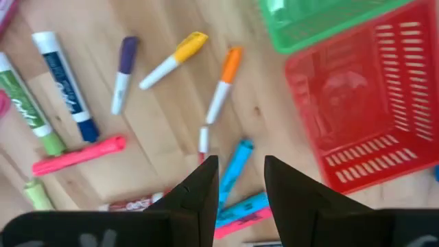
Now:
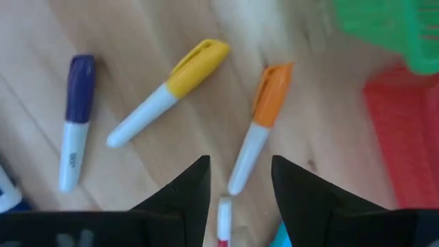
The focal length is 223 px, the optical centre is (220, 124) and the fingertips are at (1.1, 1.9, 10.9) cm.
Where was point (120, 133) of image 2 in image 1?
[147, 80]
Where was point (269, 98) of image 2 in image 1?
[229, 67]
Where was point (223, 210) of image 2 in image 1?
[203, 134]
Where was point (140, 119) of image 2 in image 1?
[158, 74]
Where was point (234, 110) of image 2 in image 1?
[210, 73]
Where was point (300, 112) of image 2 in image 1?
[249, 76]
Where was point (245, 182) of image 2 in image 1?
[217, 116]
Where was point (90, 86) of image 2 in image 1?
[131, 53]
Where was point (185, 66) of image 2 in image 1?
[183, 46]
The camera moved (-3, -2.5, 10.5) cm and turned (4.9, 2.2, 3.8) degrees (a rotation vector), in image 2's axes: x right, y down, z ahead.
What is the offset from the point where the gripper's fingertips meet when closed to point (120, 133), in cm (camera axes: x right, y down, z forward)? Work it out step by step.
Match in image 1: (147, 80)
Lens distortion: small
Without the rotation = (147, 80) rotated by (-4.9, -2.2, -3.8) degrees = (136, 104)
Parallax in y = 104 - 133 = -29 px
Pixels from centre = 104 - 124 = -20 px
Depth = (focal length × move down - pixels from centre × move ahead) / parallax = (223 × (-2.5) - (-20) × 10.5) / (-29) = (-557.5 - (-210)) / (-29) = -347.5 / (-29) = 12.0 cm
Right of the camera = (x - centre x) × depth / focal length = (120 - 220) × 12.0 / 223 = -5.4 cm
Down from the camera = (y - centre y) × depth / focal length = (133 - 124) × 12.0 / 223 = 0.5 cm
From the fingertips = (right, down, depth) - fingertips = (-5.4, 0.5, 12.0) - (1.1, 1.9, 10.9) = (-6.5, -1.4, 1.1) cm
If I closed now, would that point be between the fingertips? no
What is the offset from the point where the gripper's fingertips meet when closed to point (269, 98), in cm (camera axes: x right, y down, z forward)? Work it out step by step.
Match in image 1: (229, 67)
Lens distortion: small
Without the rotation = (229, 67) rotated by (-4.9, -2.2, -3.8) degrees = (217, 87)
Parallax in x = 217 - 269 = -52 px
Pixels from centre = 217 - 220 = -3 px
Depth = (focal length × move right - pixels from centre × move ahead) / parallax = (223 × (-3) - (-3) × 10.5) / (-52) = (-669 - (-31.5)) / (-52) = -637.5 / (-52) = 12.3 cm
Right of the camera = (x - centre x) × depth / focal length = (269 - 220) × 12.3 / 223 = 2.7 cm
Down from the camera = (y - centre y) × depth / focal length = (98 - 124) × 12.3 / 223 = -1.4 cm
From the fingertips = (right, down, depth) - fingertips = (2.7, -1.4, 12.3) - (1.1, 1.9, 10.9) = (1.6, -3.3, 1.4) cm
If I closed now, would that point be between the fingertips? no
